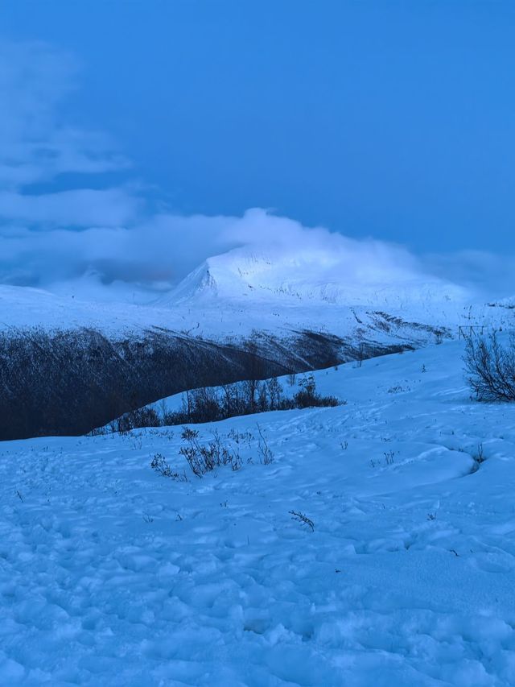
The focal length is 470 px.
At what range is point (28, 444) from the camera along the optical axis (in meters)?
19.0

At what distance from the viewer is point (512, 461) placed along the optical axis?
853 centimetres

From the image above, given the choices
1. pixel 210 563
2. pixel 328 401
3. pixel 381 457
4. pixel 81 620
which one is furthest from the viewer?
pixel 328 401

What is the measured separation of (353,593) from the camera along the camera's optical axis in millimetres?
4449

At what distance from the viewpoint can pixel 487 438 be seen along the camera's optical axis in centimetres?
1044

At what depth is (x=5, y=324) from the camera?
75.8 m

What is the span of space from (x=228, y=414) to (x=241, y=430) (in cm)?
1071

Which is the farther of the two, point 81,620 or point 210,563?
point 210,563

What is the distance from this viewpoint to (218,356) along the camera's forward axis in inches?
3046

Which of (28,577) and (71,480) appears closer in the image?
(28,577)

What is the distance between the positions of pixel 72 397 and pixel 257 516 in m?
56.4

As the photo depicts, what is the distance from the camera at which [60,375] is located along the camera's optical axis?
63.6m

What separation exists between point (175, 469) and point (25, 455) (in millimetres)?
7602

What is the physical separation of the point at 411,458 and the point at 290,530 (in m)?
4.14

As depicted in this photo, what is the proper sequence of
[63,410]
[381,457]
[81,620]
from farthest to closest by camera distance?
[63,410], [381,457], [81,620]

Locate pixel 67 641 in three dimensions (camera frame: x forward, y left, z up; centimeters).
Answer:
(404, 161, -253)

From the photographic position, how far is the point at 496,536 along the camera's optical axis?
17.7ft

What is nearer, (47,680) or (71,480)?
(47,680)

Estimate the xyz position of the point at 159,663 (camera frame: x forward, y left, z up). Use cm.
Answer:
(362, 75, -244)

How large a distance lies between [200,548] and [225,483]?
3.36 metres

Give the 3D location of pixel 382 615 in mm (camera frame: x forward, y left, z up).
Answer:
(3990, -1051, -2285)

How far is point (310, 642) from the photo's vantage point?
12.4ft

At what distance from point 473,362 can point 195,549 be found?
59.7 feet
